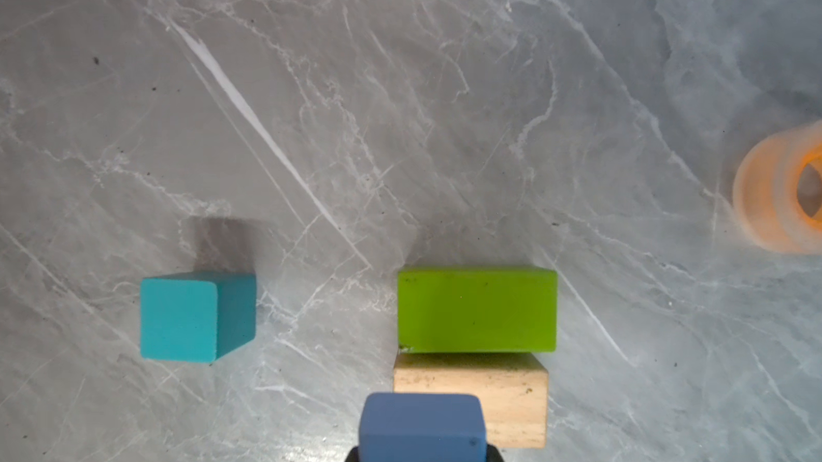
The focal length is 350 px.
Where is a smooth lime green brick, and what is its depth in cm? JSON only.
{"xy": [464, 309], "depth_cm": 13.1}
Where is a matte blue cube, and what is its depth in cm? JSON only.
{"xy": [423, 435], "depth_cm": 7.9}
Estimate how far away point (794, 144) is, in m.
0.139
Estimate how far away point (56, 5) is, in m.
0.156
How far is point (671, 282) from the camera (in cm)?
16.0
